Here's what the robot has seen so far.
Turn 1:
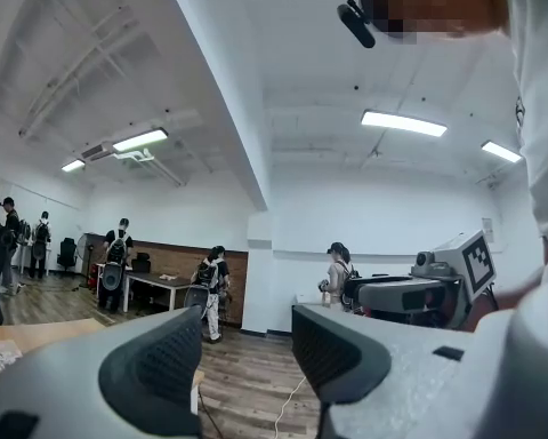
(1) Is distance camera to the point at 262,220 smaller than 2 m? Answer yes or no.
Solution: No
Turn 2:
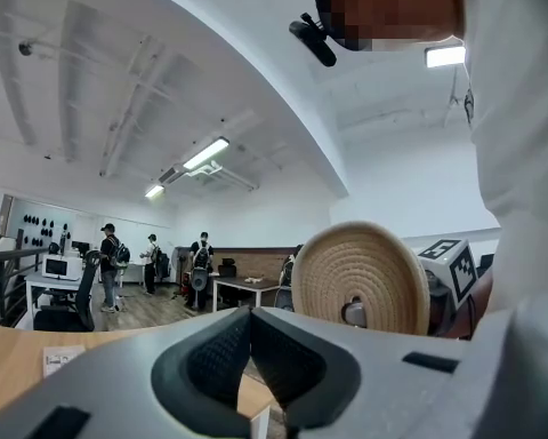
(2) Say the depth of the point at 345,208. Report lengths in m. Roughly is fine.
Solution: 2.6 m
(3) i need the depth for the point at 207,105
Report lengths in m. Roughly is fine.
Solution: 2.3 m
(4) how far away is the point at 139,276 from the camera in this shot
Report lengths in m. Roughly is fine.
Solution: 4.4 m
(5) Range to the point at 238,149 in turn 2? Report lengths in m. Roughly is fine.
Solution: 2.7 m
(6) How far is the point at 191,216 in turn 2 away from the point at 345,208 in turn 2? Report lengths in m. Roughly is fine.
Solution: 4.5 m
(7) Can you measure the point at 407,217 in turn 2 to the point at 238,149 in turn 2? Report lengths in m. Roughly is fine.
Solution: 2.8 m
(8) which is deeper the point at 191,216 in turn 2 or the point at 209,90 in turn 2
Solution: The point at 191,216 in turn 2
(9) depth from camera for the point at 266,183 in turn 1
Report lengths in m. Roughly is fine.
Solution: 2.7 m
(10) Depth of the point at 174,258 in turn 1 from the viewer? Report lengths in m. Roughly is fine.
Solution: 3.2 m
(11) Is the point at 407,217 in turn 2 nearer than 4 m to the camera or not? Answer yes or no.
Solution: Yes
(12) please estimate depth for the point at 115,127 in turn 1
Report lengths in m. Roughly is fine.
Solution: 2.2 m
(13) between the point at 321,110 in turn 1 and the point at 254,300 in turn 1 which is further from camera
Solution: The point at 254,300 in turn 1
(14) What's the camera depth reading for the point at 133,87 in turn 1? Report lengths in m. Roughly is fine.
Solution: 1.6 m
